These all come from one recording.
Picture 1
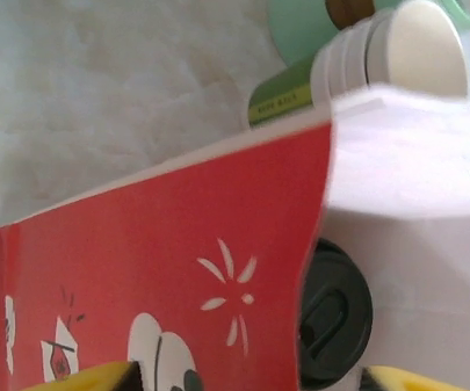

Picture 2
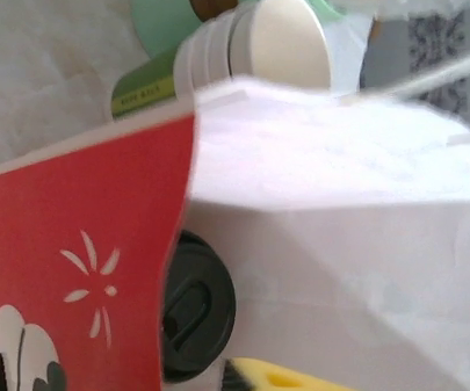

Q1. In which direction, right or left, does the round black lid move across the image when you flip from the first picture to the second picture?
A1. Left

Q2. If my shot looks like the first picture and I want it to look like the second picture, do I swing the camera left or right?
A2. Right

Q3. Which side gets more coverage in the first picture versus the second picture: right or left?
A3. Left

